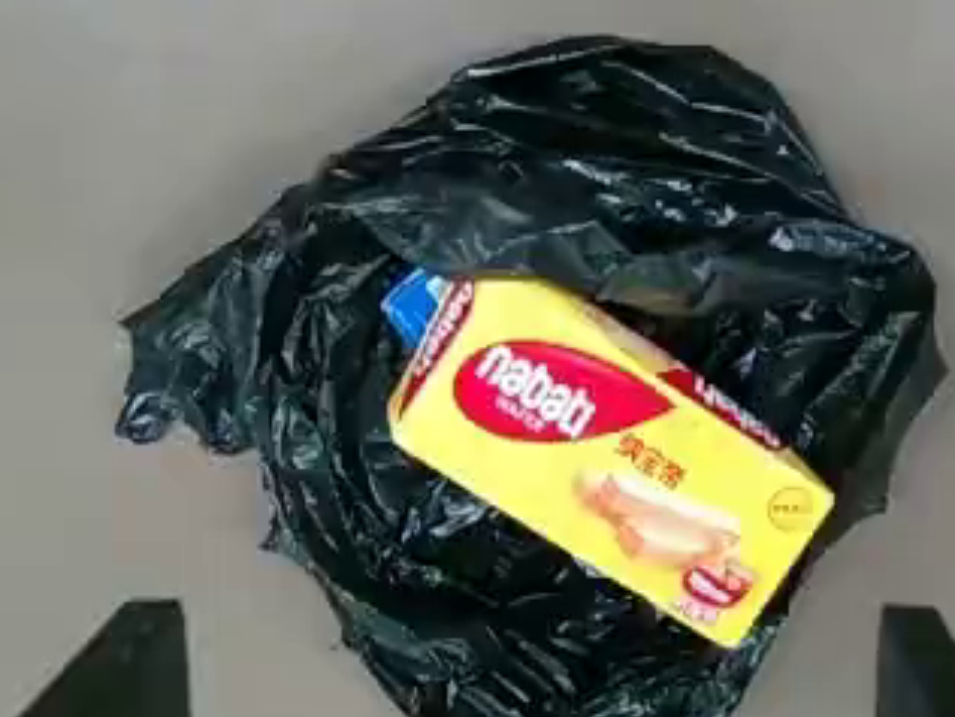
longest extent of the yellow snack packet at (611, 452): 21 cm
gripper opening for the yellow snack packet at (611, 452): 10 cm
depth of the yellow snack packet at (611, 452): 55 cm
